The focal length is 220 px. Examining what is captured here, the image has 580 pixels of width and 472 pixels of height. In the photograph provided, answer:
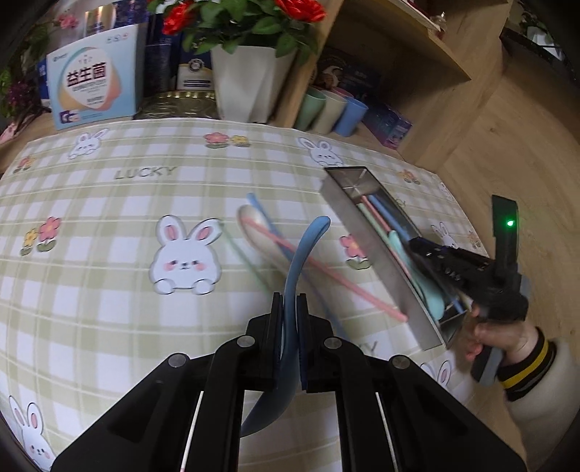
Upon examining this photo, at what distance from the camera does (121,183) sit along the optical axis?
22.9 centimetres

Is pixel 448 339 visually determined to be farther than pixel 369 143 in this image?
No

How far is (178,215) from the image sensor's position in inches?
9.08

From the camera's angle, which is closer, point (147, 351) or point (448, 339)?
point (147, 351)

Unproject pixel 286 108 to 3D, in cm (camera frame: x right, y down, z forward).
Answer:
(-0.3, -27.3, 40.0)

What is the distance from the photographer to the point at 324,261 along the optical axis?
0.832 feet

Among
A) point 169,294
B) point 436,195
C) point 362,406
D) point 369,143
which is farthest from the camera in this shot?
point 369,143

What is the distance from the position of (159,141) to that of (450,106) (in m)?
0.70

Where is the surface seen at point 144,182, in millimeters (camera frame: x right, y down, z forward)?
(-188, -76, 241)

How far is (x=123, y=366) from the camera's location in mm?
127

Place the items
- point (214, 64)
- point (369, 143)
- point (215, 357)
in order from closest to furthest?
point (215, 357) → point (214, 64) → point (369, 143)

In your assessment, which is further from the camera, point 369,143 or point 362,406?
point 369,143

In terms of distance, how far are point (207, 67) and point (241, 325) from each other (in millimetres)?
660

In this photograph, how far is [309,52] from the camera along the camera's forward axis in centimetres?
25.6

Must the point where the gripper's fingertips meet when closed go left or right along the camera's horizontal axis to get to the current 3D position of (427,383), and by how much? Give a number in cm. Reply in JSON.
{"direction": "right", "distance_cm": 4.5}

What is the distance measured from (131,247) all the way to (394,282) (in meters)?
0.30

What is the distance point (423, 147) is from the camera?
0.53m

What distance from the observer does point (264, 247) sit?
241 millimetres

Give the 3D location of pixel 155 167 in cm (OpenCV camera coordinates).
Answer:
(-18.6, -10.4, 26.2)

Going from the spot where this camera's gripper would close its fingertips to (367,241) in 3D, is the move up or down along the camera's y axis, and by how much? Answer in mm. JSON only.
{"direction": "up", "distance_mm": 35}

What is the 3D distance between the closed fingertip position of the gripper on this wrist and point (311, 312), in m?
0.09

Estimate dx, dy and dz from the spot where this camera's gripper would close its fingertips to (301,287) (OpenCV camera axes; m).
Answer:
(0.014, 0.012, 0.095)

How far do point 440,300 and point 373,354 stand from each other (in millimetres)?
137

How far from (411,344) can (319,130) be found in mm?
499

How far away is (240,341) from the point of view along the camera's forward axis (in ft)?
0.26

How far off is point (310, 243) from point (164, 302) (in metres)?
0.14

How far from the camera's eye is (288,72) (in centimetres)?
36.2
